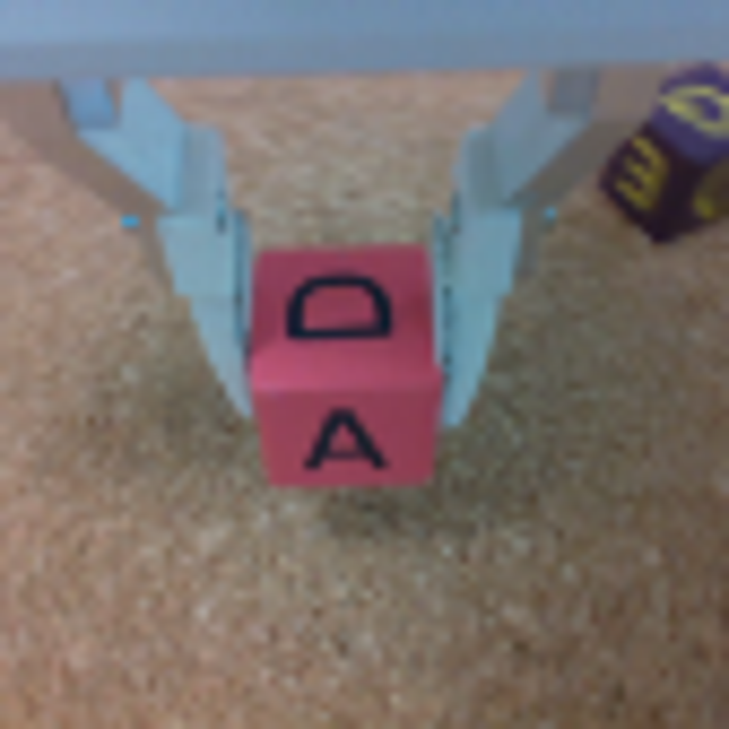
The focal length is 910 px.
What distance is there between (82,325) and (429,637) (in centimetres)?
13.4

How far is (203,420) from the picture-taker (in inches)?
9.79

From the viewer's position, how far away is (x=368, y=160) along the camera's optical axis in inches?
12.18

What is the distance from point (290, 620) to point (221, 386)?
0.231 feet

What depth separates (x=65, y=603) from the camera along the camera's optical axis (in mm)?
219

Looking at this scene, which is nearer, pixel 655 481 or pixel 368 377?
pixel 368 377

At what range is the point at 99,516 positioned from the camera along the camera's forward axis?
232mm

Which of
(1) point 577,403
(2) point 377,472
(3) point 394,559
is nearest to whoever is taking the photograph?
(2) point 377,472

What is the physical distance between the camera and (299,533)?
23.0cm

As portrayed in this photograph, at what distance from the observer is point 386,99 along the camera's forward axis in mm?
328

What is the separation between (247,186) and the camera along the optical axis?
301 mm

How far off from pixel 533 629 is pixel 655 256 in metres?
0.129

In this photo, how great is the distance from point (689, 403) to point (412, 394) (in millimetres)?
110

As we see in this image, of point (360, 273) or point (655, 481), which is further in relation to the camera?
point (655, 481)

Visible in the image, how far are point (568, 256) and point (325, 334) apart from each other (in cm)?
12.8

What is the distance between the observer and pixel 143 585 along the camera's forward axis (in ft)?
0.727

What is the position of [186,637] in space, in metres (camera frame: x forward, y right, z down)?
(0.214, -0.044, 0.064)

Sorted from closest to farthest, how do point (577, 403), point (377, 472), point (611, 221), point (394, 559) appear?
point (377, 472), point (394, 559), point (577, 403), point (611, 221)

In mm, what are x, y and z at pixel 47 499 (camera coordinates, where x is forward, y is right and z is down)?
(235, -83, 34)

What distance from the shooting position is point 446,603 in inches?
8.65

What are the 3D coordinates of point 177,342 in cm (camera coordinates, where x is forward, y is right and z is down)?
(26.4, -5.6, -0.7)

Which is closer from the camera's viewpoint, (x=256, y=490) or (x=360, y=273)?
(x=360, y=273)

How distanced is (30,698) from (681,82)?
0.244 metres
